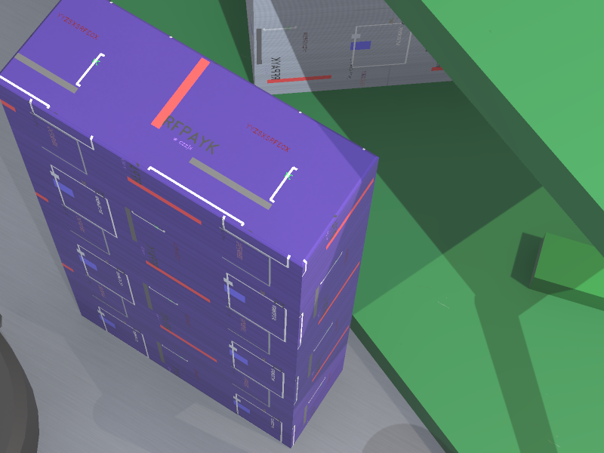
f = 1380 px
how much further back is point (x=564, y=287) compared to the box at (x=192, y=209) 0.161 m
Not the pixel distance, the real one: how far is the box at (x=192, y=209) from point (x=352, y=64)? 0.200 m
Point (x=443, y=248) is how far from the camera? 0.534 m
Depth comparison between point (x=551, y=118) and point (x=198, y=32): which is farther? point (x=198, y=32)
Could you estimate how far point (x=352, y=64) is from the camera? 0.541 m
